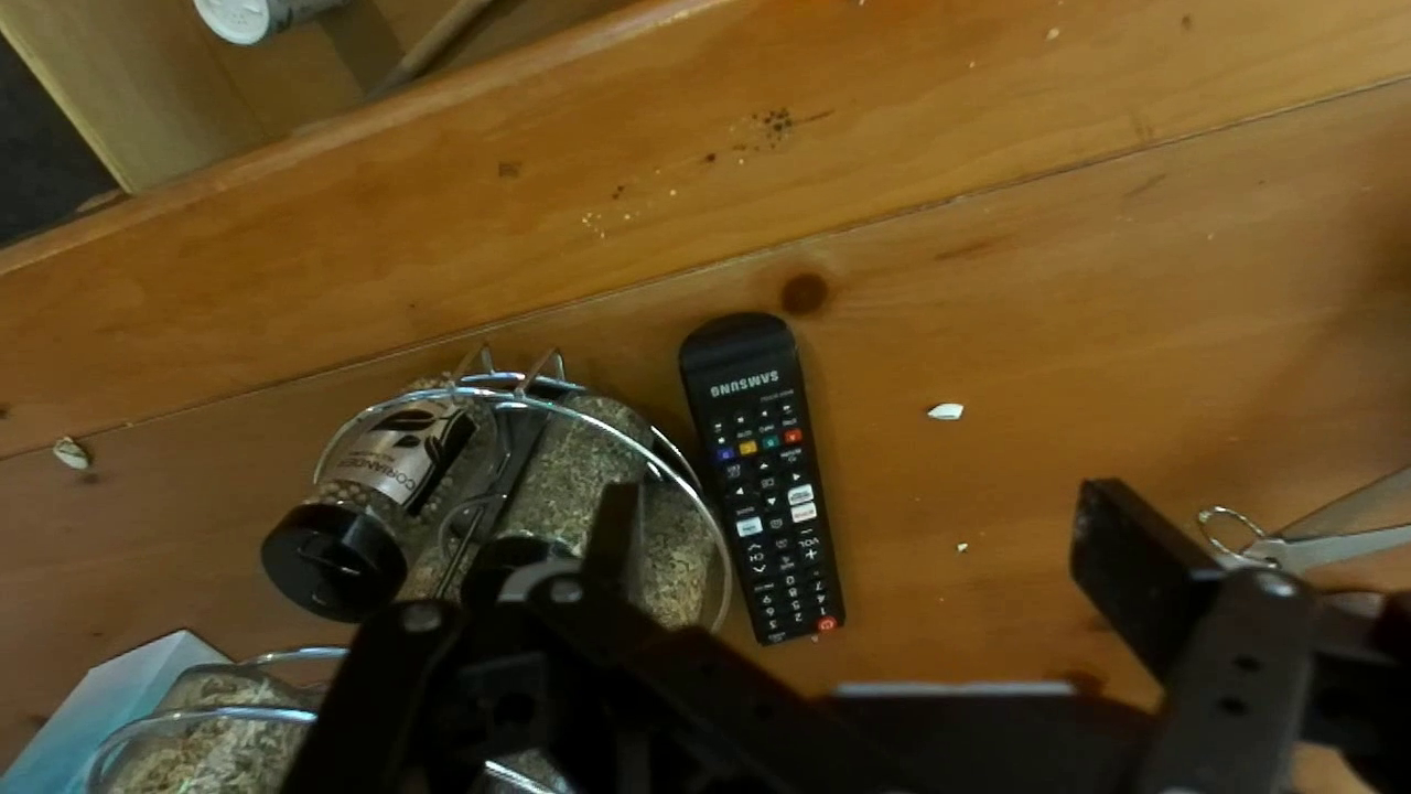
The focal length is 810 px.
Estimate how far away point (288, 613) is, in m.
0.472
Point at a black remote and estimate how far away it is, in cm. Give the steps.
Pixel: (764, 480)
Edges: (714, 487), (818, 465)
Apparent size = √((818 - 714)² + (487 - 465)²) = 106 px
Real size ≈ 4.2 cm
Distance = focal length · real size / apparent size = 810 · 4.2 / 106 = 32.1 cm
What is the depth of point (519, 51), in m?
0.266
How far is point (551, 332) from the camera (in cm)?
32.5
